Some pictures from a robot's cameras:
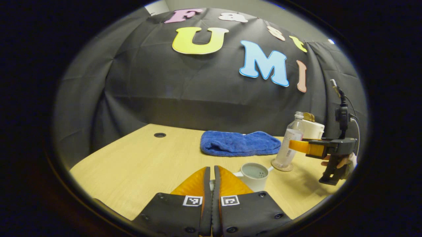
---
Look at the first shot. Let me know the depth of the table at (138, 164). 221 mm
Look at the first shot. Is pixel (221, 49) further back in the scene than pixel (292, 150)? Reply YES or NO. YES
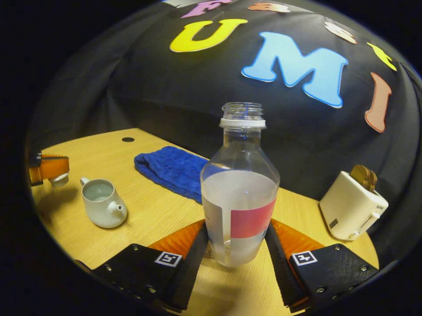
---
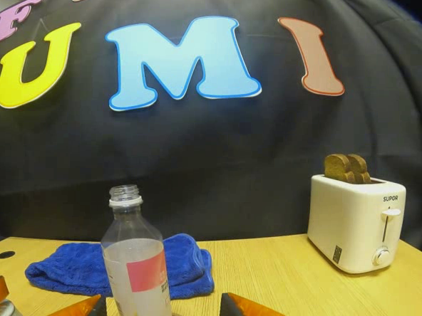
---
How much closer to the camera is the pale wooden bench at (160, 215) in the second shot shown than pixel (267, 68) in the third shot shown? 293 mm
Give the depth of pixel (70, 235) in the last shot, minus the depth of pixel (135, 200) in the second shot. 266 mm
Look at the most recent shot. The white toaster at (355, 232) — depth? 279 mm
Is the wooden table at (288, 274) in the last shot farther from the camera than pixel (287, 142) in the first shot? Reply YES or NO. YES
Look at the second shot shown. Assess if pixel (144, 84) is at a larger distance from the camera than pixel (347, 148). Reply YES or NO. YES
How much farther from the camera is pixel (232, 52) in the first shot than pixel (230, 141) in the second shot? 426 mm
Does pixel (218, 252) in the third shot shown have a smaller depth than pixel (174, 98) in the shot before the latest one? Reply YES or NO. YES
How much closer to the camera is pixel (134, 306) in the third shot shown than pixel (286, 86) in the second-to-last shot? 199 mm
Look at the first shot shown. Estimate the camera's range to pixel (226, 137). 455 mm
